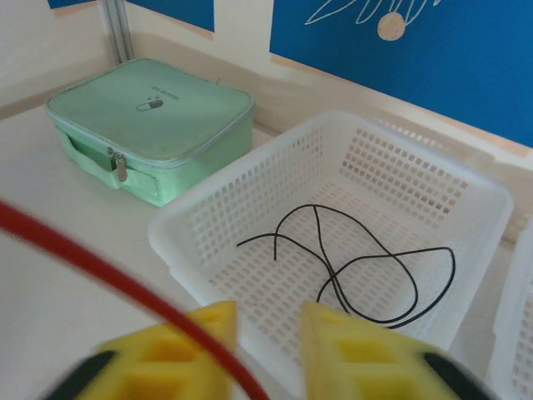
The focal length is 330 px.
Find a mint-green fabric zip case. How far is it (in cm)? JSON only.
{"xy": [148, 127], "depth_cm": 44.5}
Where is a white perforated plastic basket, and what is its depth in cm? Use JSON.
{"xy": [415, 196], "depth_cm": 45.4}
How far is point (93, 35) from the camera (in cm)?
70.4
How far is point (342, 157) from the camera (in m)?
0.504
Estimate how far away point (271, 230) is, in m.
0.437
